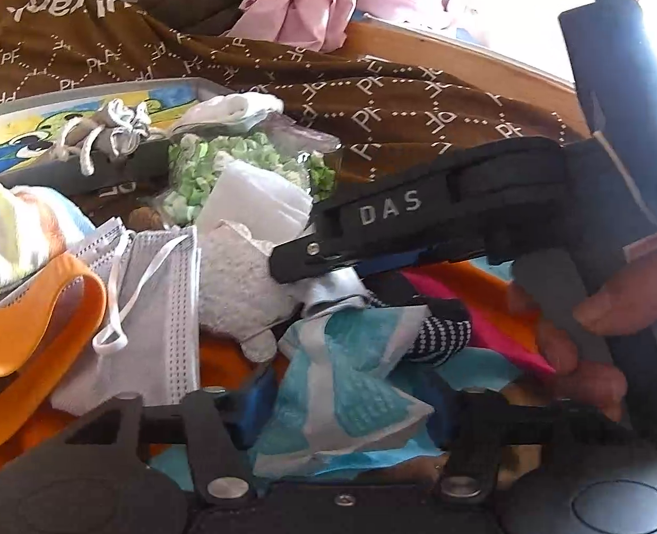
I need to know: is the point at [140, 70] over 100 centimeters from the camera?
No
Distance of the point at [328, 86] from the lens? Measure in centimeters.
45.4 centimeters from the camera.
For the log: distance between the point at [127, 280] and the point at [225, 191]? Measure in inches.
roughly 3.6 inches
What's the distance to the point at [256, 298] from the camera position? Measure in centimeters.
19.7 centimeters from the camera.
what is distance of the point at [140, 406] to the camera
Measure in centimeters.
Roughly 8.7 centimeters from the viewpoint.
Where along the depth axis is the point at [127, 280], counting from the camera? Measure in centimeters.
The camera is 14.9 centimeters from the point at [127, 280].
